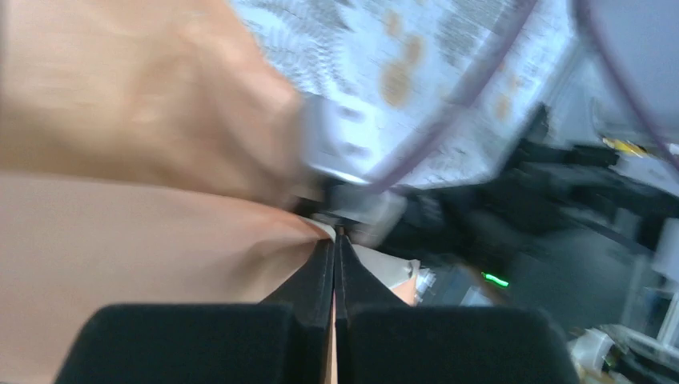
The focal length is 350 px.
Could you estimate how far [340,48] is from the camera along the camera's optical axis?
0.950 ft

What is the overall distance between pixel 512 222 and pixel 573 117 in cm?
57.7

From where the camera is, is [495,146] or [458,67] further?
[495,146]

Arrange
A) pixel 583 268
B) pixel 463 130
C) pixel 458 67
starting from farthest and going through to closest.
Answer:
1. pixel 463 130
2. pixel 458 67
3. pixel 583 268

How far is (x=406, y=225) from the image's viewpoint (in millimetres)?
201

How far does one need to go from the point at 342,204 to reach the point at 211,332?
118mm

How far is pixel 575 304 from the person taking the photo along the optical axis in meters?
0.143

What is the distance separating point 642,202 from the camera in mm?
196

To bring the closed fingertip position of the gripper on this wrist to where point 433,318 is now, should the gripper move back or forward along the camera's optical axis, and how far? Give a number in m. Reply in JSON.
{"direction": "back", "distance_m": 0.117}

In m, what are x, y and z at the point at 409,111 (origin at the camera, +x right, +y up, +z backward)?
(0.071, 0.088, -0.358)

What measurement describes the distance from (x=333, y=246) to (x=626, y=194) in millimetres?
186

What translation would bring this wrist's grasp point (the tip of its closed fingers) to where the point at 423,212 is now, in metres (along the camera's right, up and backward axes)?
(0.050, 0.009, -0.053)

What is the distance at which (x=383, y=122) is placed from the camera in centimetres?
34.0

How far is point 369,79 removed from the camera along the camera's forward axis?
317 mm

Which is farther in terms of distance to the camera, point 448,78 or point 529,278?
point 448,78

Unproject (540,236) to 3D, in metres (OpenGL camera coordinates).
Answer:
(0.089, -0.018, -0.153)

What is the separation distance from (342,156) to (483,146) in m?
0.379

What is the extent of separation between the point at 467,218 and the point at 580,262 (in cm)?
6.3

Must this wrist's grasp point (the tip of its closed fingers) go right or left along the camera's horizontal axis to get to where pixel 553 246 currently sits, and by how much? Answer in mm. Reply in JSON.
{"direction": "right", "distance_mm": 91}

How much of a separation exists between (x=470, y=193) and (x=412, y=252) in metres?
0.050

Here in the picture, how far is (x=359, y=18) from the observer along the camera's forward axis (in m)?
0.295

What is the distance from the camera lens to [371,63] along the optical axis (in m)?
0.313

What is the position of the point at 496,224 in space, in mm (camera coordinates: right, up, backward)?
(81, -15, -179)

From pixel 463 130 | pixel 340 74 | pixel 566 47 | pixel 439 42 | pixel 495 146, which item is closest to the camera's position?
pixel 340 74

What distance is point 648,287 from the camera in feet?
0.467

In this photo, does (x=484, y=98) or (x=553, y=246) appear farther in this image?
(x=484, y=98)

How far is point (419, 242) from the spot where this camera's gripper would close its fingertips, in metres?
0.073
